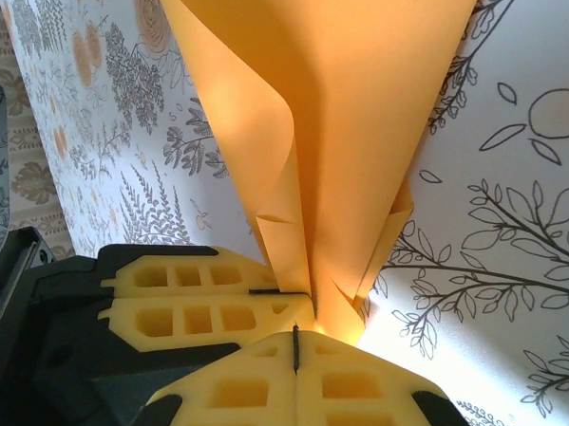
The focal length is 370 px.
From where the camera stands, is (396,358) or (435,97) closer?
(435,97)

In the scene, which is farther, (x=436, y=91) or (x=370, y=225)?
(x=370, y=225)

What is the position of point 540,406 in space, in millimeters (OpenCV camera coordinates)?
(56, 43, 80)

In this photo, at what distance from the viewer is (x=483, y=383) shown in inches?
3.53

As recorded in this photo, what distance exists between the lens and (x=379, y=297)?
0.109 m

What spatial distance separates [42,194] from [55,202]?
0.076 ft

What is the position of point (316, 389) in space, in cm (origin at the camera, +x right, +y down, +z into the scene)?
(0.6, 3.1, 6.5)

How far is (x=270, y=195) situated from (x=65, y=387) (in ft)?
0.225

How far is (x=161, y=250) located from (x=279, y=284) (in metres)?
0.043

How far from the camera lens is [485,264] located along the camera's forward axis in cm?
8.1

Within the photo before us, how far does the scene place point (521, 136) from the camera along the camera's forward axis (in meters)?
0.069

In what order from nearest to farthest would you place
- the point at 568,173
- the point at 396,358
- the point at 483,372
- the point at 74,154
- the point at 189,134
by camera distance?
the point at 568,173 < the point at 483,372 < the point at 396,358 < the point at 189,134 < the point at 74,154

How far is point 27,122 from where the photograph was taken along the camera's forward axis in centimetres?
58.3

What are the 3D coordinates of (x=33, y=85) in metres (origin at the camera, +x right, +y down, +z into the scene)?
(-0.331, -0.168, 0.489)

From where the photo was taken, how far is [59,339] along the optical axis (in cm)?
9.7

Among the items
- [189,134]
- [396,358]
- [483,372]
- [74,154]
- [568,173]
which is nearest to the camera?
[568,173]

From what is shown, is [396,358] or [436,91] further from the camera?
[396,358]

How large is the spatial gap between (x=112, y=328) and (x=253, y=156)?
2.34 inches

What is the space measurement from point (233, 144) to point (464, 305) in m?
0.072

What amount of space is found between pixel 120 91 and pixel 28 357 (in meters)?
0.184

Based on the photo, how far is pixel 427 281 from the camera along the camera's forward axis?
9.5cm

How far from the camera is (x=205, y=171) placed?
17.3 cm

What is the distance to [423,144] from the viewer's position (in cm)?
8.5
